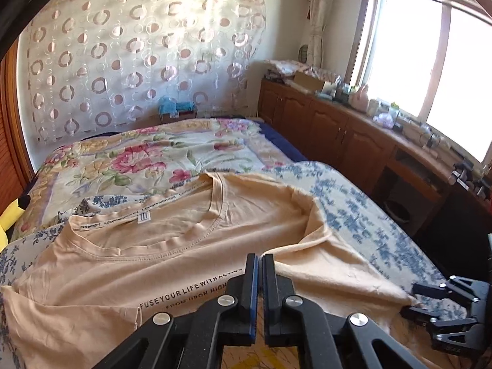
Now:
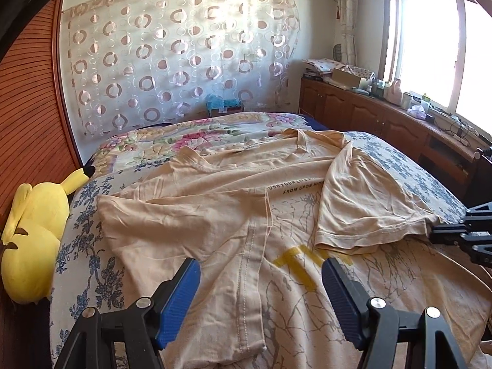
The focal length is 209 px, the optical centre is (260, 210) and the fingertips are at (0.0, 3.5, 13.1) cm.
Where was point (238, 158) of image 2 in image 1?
[127, 234]
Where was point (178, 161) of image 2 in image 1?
[60, 245]
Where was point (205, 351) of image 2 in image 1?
out of view
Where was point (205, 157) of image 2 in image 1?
[88, 237]
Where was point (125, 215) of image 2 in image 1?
[18, 326]
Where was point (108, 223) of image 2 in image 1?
[9, 329]
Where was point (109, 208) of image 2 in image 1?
[8, 310]
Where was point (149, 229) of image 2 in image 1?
[40, 347]
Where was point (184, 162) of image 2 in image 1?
[65, 246]
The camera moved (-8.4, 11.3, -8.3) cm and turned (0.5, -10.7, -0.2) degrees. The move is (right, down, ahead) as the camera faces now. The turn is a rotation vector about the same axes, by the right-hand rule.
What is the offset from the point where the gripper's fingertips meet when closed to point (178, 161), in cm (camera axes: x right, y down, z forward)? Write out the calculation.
In image 1: (60, 245)
Lens distortion: too large to triangulate
Estimated depth ≈ 28.2 cm
Right of the camera ≈ -12.0 cm
Down from the camera ≈ -7.0 cm
Offset = (right, down, depth) − fingertips = (-12.0, -7.0, 28.2) − (0.0, 3.5, 13.1) = (-12.0, -10.5, 15.1) cm
Between the fingers? no
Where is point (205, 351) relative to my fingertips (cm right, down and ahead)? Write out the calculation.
In image 1: out of view, so can't triangulate
Estimated depth ≈ 12.2 cm
Right of the camera ≈ -3.9 cm
Down from the camera ≈ 10.3 cm
Offset = (right, down, depth) − fingertips = (-3.9, 10.3, 12.2) − (0.0, 3.5, 13.1) = (-3.9, 6.8, -0.9) cm
Between the fingers? no
